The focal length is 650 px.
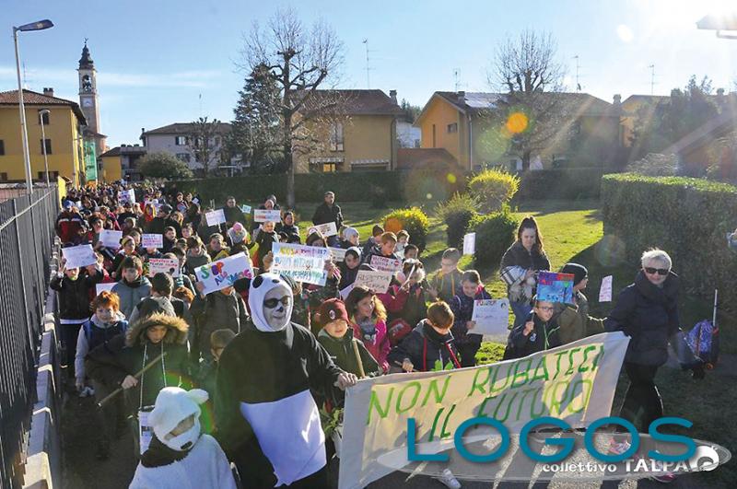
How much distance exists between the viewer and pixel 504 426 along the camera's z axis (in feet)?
16.0

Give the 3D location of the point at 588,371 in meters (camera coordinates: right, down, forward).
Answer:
(1.75, 1.01, 5.21)

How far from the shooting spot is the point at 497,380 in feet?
15.6

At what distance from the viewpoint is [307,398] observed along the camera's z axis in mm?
3840

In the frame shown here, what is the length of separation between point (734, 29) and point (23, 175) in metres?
63.0

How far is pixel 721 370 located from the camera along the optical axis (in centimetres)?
797

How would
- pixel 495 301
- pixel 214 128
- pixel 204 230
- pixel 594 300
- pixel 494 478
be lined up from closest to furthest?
pixel 494 478 < pixel 495 301 < pixel 594 300 < pixel 204 230 < pixel 214 128

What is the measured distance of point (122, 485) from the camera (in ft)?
18.7

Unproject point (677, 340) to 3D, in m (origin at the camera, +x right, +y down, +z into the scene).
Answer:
(2.75, 0.85, 5.82)

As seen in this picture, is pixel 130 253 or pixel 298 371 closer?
pixel 298 371

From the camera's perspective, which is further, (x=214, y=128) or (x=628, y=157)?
(x=214, y=128)

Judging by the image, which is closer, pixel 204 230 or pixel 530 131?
pixel 204 230

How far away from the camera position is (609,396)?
17.3ft

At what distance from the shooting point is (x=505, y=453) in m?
5.11

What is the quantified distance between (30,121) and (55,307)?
5884 centimetres

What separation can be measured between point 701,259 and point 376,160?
142 ft

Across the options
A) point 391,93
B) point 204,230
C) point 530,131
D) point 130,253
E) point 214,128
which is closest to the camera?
point 130,253

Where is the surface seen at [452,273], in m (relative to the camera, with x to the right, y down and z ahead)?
(1.04, 0.36, 8.04)

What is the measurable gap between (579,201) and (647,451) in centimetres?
3251

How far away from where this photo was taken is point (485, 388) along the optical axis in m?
4.73

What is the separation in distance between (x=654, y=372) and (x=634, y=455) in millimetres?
763

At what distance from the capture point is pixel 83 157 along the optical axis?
73062 mm

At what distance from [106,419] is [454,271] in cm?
422
